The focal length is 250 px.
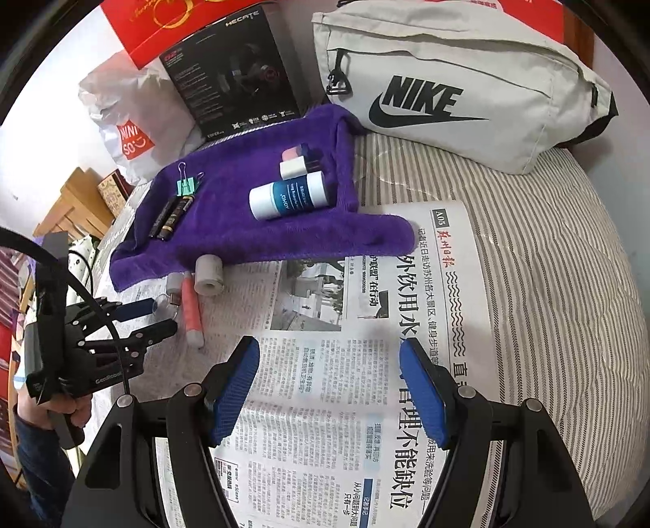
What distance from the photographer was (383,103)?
244 millimetres

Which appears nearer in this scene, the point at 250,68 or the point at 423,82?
the point at 423,82

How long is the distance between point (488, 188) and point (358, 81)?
0.654 ft

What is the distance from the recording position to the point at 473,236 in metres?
0.189

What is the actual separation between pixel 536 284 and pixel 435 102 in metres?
0.212

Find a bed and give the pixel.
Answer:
[548,252]

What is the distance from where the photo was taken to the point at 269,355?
190 mm

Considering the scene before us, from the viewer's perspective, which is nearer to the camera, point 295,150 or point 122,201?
point 295,150

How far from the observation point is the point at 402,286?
0.631ft

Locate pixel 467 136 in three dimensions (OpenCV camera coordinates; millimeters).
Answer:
(154, -157, 217)

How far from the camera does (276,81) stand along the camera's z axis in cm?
31.0

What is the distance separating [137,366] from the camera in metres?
0.150

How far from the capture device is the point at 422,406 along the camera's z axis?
81mm

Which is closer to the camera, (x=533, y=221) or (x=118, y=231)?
(x=533, y=221)

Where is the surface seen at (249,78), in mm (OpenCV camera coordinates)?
(-134, -328, 303)

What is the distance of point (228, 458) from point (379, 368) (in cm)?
14.3

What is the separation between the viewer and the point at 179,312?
0.764 feet

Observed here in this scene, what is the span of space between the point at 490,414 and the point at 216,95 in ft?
1.711
